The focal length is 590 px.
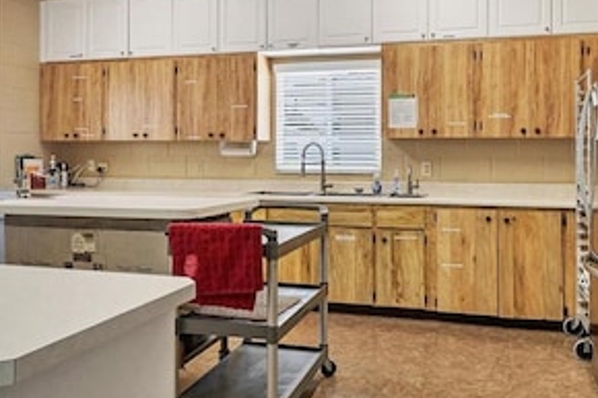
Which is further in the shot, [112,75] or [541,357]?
[112,75]

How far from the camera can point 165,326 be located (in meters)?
1.27

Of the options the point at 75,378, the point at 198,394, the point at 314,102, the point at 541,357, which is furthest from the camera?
the point at 314,102

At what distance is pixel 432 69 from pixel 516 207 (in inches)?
50.8

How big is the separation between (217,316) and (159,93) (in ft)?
10.8

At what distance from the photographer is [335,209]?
186 inches

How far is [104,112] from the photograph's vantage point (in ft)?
18.6

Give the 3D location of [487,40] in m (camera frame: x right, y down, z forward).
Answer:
(1.49, -1.25, 4.49)

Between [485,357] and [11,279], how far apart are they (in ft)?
10.3

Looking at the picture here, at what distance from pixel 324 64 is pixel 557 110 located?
2082 millimetres

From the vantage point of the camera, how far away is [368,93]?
5.27m

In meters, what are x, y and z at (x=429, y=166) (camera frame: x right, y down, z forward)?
(1.14, -0.30, 5.05)

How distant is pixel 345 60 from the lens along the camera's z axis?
208 inches

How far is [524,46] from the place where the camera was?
4375 millimetres

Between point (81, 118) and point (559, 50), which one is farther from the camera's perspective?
point (81, 118)

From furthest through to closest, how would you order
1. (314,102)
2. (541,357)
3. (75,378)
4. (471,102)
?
(314,102), (471,102), (541,357), (75,378)

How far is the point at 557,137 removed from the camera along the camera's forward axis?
4407 millimetres

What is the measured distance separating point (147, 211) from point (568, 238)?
9.65 feet

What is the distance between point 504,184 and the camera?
4.84 meters

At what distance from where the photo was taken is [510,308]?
4.31 metres

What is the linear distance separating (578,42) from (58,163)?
487cm

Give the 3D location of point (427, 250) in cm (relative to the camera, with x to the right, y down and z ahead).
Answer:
(100, 39, 451)

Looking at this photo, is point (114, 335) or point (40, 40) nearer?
point (114, 335)
